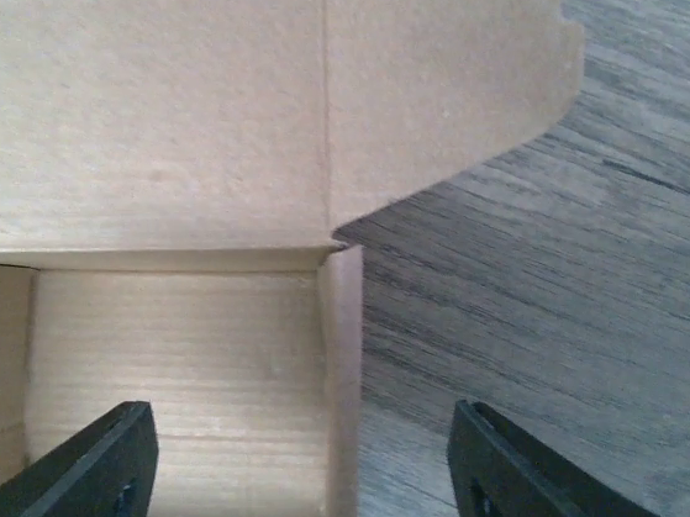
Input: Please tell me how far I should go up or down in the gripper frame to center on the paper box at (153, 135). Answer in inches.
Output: up: 2.1 inches
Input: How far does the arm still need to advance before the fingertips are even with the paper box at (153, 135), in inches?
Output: 1.2 inches
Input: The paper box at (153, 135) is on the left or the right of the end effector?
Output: left
